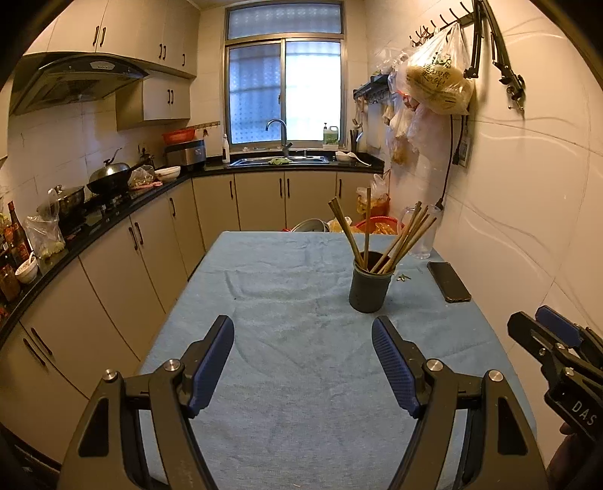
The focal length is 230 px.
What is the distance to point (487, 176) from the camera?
1.608 ft

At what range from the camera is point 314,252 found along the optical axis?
637mm

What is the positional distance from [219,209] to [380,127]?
1.35 metres

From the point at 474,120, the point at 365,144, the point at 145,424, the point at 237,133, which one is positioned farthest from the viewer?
the point at 237,133

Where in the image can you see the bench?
[302,376]

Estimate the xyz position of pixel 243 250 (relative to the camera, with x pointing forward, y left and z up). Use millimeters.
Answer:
(645, 165, 26)

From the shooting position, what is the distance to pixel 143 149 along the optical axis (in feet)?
4.82

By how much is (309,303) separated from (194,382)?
40.2 centimetres

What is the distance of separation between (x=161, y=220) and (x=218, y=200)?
0.54 metres

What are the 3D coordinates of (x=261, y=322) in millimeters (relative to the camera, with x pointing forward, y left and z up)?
(419, 75, -119)

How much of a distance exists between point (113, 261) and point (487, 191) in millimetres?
1465

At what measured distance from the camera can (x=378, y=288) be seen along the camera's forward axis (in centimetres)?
41.0

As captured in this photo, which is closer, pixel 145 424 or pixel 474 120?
pixel 145 424

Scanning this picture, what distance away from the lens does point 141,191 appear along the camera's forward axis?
113.7cm

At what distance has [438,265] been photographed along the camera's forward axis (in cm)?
57.0

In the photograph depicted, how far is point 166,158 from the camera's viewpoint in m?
1.47

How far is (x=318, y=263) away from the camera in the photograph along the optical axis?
23.29 inches

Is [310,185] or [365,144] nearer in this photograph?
[310,185]
